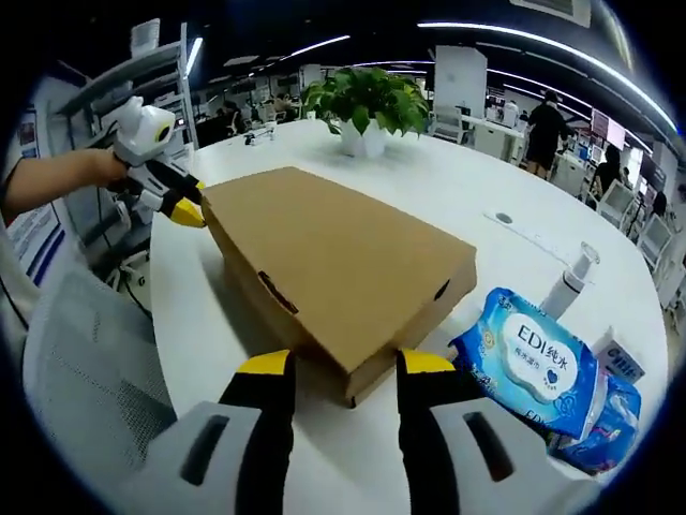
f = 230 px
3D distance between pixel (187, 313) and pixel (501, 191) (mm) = 707
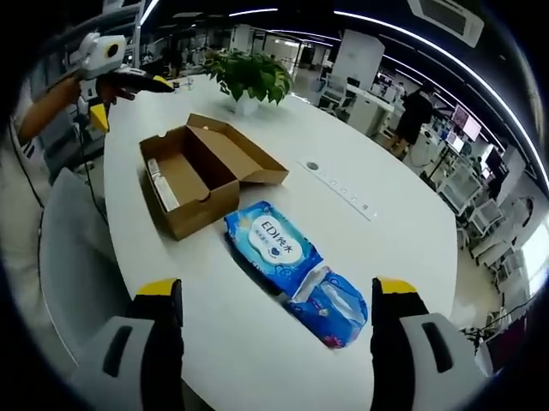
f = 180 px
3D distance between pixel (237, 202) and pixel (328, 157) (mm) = 404
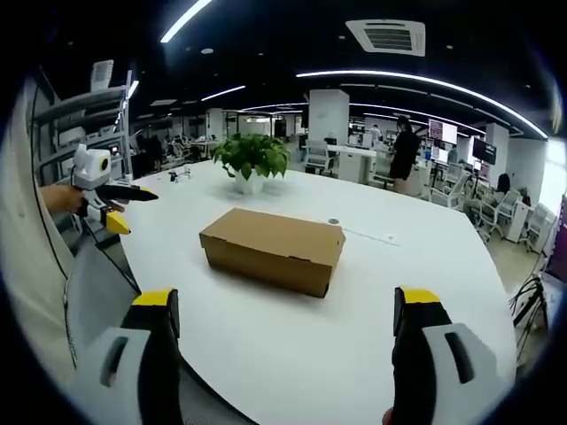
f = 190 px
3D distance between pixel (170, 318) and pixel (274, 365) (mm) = 234
